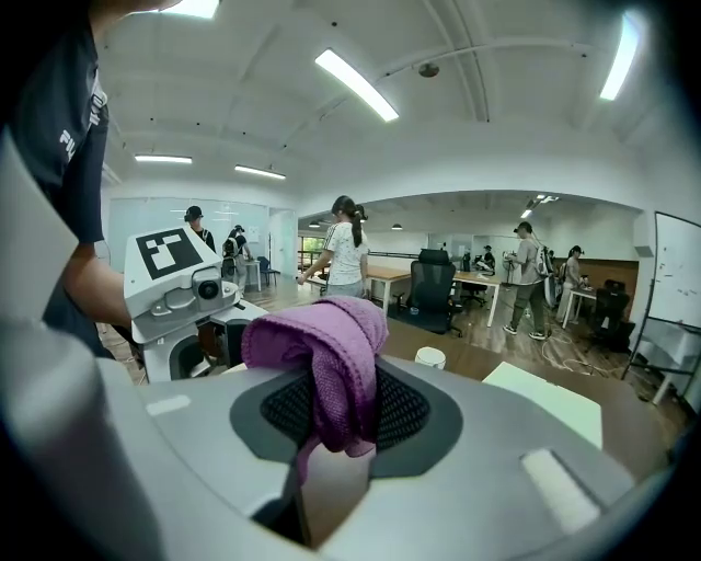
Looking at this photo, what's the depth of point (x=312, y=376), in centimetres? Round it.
Roughly 8 centimetres.
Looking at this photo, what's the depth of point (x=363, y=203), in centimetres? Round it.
Roughly 355 centimetres.
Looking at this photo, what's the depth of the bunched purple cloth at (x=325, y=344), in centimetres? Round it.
Roughly 8 centimetres.
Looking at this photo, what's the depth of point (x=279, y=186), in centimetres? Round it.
Roughly 464 centimetres.
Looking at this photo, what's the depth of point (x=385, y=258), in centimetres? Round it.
Roughly 313 centimetres.
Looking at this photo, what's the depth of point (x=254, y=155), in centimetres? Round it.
Roughly 324 centimetres.
